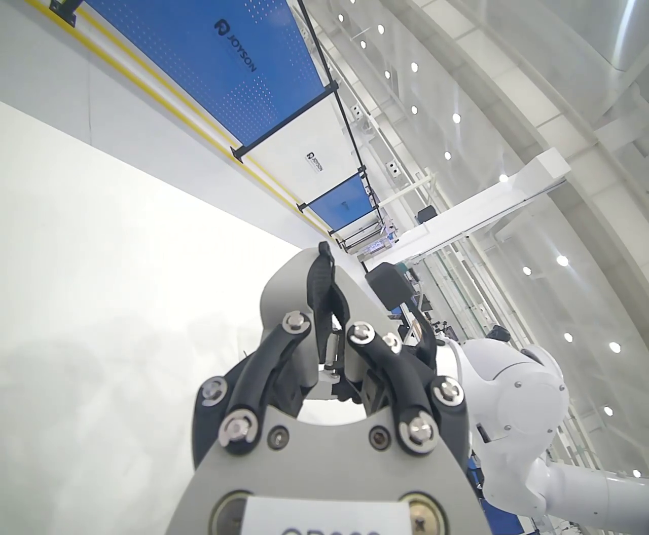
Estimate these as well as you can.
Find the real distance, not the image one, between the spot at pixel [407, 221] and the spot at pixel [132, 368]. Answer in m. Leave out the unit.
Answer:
5.75
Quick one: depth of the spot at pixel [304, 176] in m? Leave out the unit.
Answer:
3.09
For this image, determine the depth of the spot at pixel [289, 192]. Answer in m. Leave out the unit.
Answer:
3.30
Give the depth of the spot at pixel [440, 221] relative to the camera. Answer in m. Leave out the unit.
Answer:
4.18
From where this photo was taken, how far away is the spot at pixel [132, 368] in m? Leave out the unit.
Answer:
0.19
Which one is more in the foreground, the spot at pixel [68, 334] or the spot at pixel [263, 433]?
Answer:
spot at pixel [263, 433]
